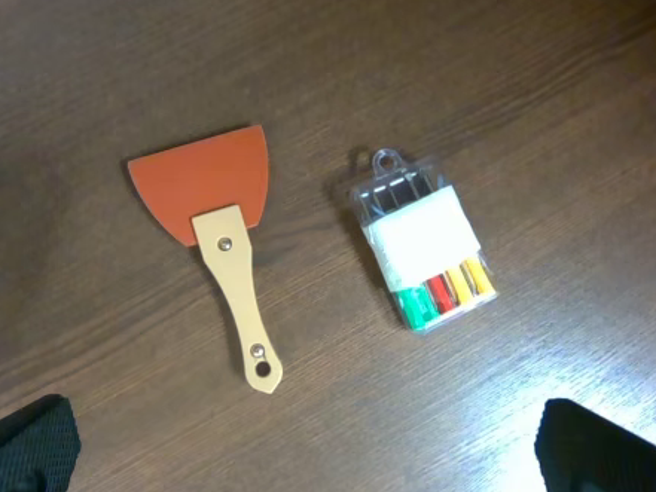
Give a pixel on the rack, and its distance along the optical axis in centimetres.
not in frame
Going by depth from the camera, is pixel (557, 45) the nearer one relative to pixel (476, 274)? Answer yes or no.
no
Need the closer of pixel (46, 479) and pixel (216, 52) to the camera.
pixel (46, 479)
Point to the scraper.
(220, 232)
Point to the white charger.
can't see any white charger
